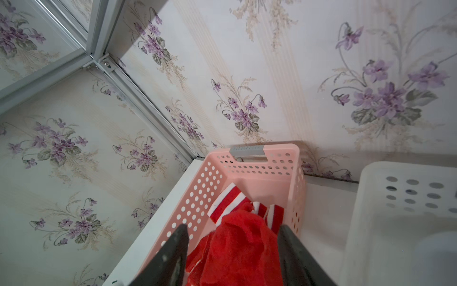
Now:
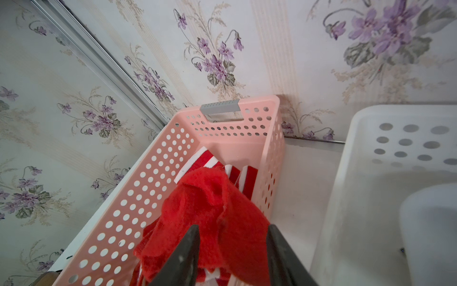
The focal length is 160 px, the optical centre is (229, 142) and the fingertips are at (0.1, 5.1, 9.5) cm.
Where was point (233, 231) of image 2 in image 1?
[272, 266]
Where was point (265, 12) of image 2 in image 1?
[284, 84]
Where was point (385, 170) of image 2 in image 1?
[399, 213]
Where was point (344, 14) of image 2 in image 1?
[347, 90]
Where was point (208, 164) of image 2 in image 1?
[237, 199]
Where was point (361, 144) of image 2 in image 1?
[373, 191]
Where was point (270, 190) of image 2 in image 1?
[296, 228]
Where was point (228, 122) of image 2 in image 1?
[254, 162]
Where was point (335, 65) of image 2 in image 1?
[345, 122]
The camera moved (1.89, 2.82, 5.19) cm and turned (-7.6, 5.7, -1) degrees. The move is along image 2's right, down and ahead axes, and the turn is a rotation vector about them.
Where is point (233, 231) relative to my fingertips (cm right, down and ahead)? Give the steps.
Match in image 1: (272, 266)
Lens distortion: small
Corrected for the turn = (272, 266) rotated by (7.6, -5.7, 1) degrees = (251, 234)
Parallax in x = 251 - 233 = 18 px
Pixels from centre = 251 - 229 = 22 px
Depth = (focal length * move right - pixels from centre * move ahead) / parallax = (160 * 1.89 - 22 * 5.19) / 18 = (302.4 - 114.18) / 18 = 188.22 / 18 = 10.5 cm
Right of the camera ~ 0.2 cm
Down from the camera ~ 5.5 cm
Offset = (right, down, depth) - fingertips = (0.2, 5.5, 10.5) - (0.1, 5.1, 9.5) = (0.1, 0.4, 1.0) cm
If I closed now, would that point be between the fingertips? maybe
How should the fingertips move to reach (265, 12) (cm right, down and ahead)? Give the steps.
Match in image 1: (284, 84)
Lens distortion: small
Corrected for the turn = (284, 84) rotated by (7.6, -5.7, 1) degrees = (271, 62)
Parallax in y = 62 - 12 = 50 px
Pixels from centre = 62 - 142 = -80 px
Depth = (focal length * move down - pixels from centre * move ahead) / parallax = (160 * 2.82 - (-80) * 5.19) / 50 = (451.2 - (-415.2)) / 50 = 866.4 / 50 = 17.3 cm
Right of the camera ~ 3.8 cm
Down from the camera ~ -13.1 cm
Offset = (right, down, depth) - fingertips = (3.8, -13.1, 17.3) - (0.1, 5.1, 9.5) = (3.7, -18.2, 7.8) cm
If I closed now, would that point be between the fingertips? no
